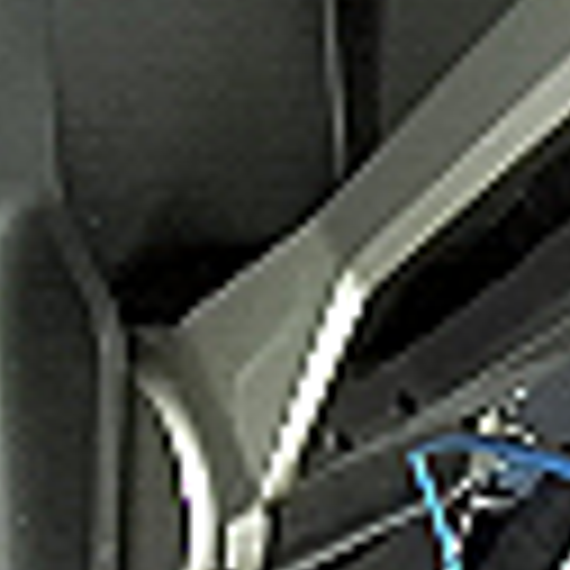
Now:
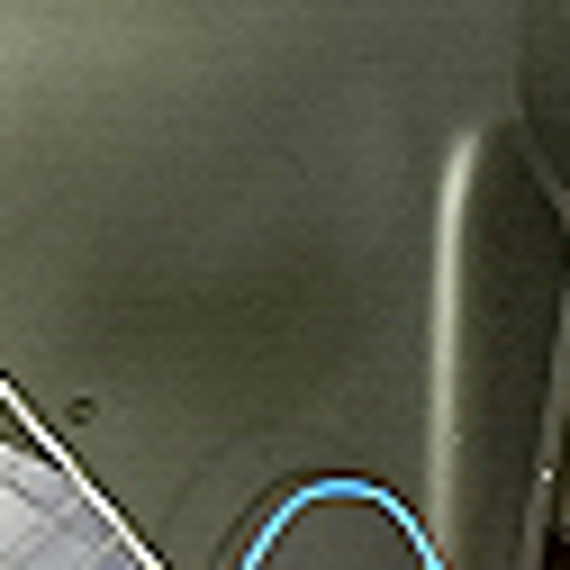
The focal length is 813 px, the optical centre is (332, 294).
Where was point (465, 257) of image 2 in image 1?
[7, 343]
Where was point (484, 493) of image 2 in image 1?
[53, 569]
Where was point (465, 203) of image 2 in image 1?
[0, 288]
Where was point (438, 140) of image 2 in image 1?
out of view
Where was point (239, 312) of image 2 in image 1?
out of view
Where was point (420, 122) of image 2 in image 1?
out of view
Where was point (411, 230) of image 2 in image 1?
out of view
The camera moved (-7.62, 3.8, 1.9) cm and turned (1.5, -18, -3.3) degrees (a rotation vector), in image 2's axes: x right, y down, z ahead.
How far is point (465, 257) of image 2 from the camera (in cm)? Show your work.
Match in image 1: (7, 343)
Lens distortion: small
Corrected for the turn = (7, 343) rotated by (-1.5, 18, 3.3) degrees = (275, 350)
Shift in x = 275 - 465 = -190 px
Pixels from centre = 275 - 332 = -57 px
Depth = (focal length * move right - pixels from centre * move ahead) / shift = (813 * (-7.62) - (-57) * 1.9) / (-190) = (-6195.06 - (-108.3)) / (-190) = -6086.76 / (-190) = 32.0 cm
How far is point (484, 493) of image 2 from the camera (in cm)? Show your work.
Match in image 1: (53, 569)
Lens distortion: small
Corrected for the turn = (53, 569) rotated by (-1.5, 18, 3.3) degrees = (302, 568)
Shift in x = 302 - 484 = -182 px
Pixels from centre = 302 - 332 = -30 px
Depth = (focal length * move right - pixels from centre * move ahead) / shift = (813 * (-7.62) - (-30) * 1.9) / (-182) = (-6195.06 - (-57)) / (-182) = -6138.06 / (-182) = 33.7 cm
